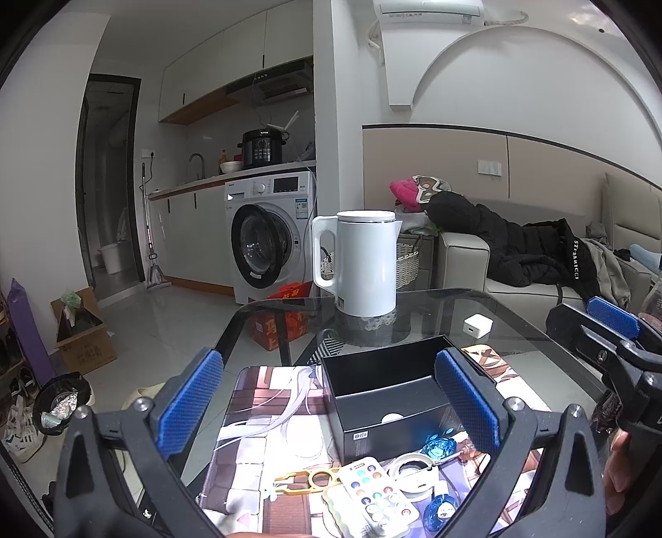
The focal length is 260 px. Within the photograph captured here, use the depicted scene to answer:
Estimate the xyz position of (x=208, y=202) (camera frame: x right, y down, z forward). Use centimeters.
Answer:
(-87.2, -52.0, 163.3)

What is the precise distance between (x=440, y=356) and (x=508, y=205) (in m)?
1.755

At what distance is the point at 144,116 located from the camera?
1.602 meters

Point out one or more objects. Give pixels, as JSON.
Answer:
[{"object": "glass table", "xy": [435, 306]}]

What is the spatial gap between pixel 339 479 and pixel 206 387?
0.648ft

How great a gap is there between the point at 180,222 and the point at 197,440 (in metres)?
2.021

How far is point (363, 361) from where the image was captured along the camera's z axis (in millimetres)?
299

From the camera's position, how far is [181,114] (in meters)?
1.767

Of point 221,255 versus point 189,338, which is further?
point 221,255

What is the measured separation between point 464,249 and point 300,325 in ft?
2.282

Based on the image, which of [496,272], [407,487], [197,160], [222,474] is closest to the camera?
[407,487]

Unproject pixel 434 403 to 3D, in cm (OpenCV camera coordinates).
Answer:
(13.8, 16.8, 28.2)

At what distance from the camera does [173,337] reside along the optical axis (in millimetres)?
1244

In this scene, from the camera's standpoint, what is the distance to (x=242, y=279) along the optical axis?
5.026ft

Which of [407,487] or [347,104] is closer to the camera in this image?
[407,487]

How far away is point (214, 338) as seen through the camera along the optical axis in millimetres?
1270

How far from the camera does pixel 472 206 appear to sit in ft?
3.536

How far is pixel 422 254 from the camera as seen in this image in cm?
130.7
